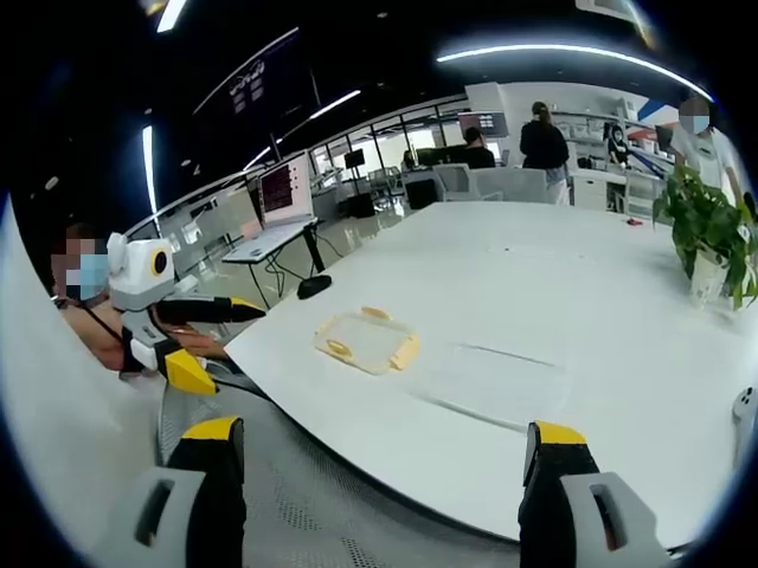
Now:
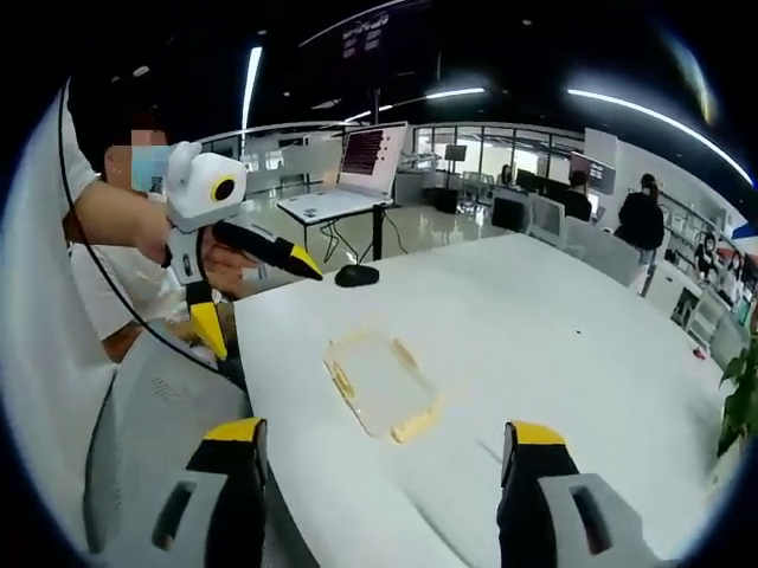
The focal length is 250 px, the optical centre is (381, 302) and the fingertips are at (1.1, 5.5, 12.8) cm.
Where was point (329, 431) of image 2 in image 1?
[340, 385]
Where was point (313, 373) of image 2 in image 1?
[309, 357]
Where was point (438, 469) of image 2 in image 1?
[438, 372]
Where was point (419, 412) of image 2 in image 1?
[403, 342]
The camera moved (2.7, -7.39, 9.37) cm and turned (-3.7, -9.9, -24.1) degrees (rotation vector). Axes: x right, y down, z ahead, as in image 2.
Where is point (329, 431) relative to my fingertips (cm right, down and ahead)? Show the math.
Same point in image 1: (340, 385)
Lens distortion: too large to triangulate
Depth by eye ≈ 26.6 cm
Right of the camera ≈ -6.1 cm
Down from the camera ≈ 15.4 cm
Offset = (right, down, depth) − fingertips = (-6.1, 15.4, 26.6) − (1.1, 5.5, 12.8) = (-7.2, 9.9, 13.8) cm
Between the fingers? no
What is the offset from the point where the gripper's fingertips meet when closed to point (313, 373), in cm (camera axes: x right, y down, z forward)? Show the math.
Same point in image 1: (309, 357)
Lens distortion: small
Without the rotation = (309, 357) rotated by (3.7, 9.9, 24.1) degrees = (341, 315)
Shift in y = 315 − 373 = -58 px
Pixels from centre = 315 − 302 = 13 px
Depth = (focal length × move down − pixels from centre × move ahead) ÷ shift = (250 × (-7.39) − 13 × 9.37) ÷ (-58) = (-1847.5 − 121.81) ÷ (-58) = -1969.31 ÷ (-58) = 34.0 cm
Right of the camera ≈ -9.7 cm
Down from the camera ≈ 10.2 cm
Offset = (right, down, depth) − fingertips = (-9.7, 10.2, 34.0) − (1.1, 5.5, 12.8) = (-10.8, 4.7, 21.2) cm
Between the fingers? no
